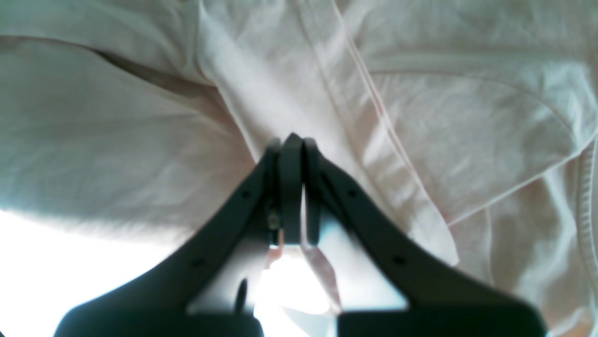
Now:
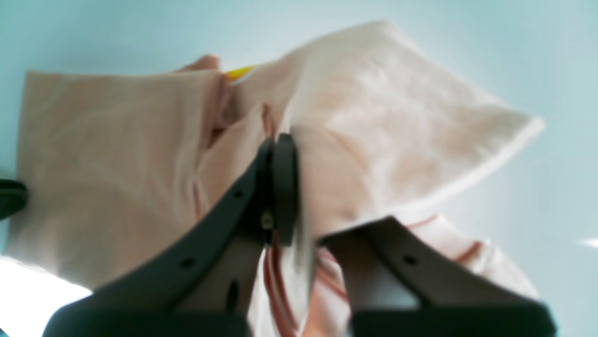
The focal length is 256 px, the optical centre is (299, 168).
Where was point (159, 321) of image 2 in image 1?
on the gripper
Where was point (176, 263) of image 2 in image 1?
on the gripper
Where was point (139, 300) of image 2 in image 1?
on the gripper
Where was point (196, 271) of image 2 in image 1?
on the gripper
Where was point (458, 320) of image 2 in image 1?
on the gripper
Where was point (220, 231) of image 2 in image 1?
on the gripper
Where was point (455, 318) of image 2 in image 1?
on the gripper
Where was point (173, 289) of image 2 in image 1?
on the gripper
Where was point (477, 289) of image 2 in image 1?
on the gripper
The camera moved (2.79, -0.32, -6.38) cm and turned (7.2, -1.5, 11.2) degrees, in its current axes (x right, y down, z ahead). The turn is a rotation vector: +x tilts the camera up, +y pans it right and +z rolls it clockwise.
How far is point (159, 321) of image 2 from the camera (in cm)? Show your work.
Same point in image 1: it moves with the camera, so can't triangulate
Depth ≈ 4.0 cm
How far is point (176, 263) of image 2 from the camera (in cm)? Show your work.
Same point in image 1: it moves with the camera, so can't triangulate
Depth ≈ 5.7 cm
